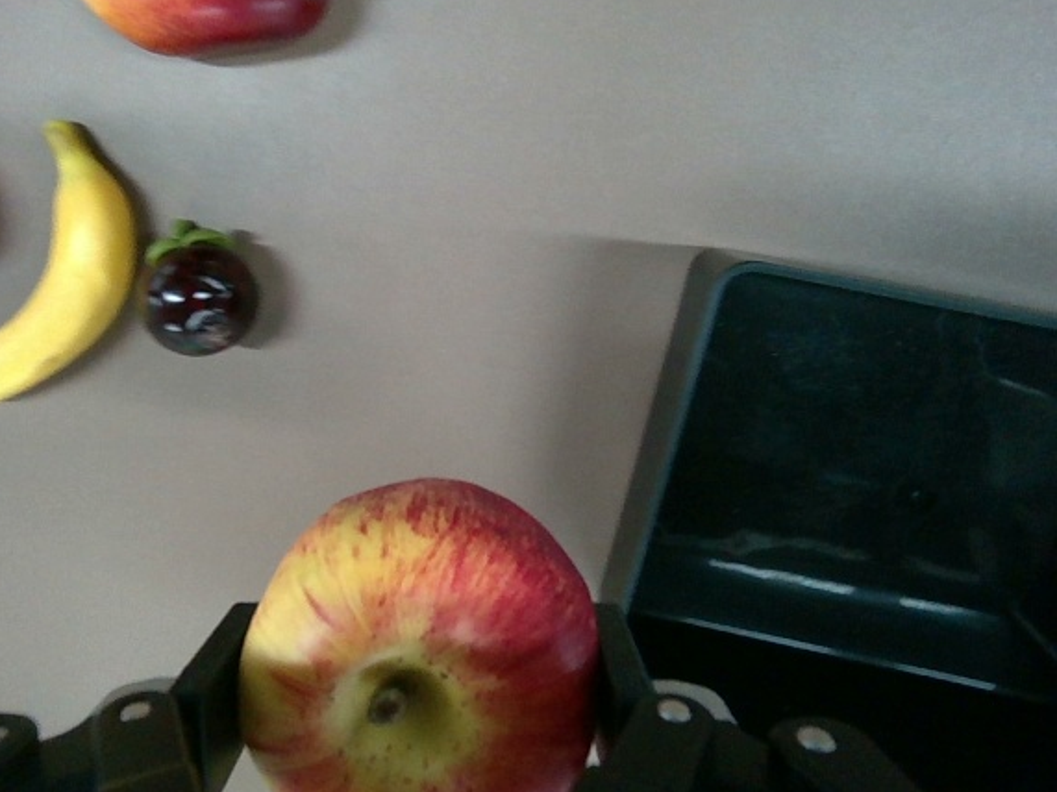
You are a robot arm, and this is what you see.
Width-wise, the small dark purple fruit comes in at 6 cm.
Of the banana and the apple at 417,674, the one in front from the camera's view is the apple.
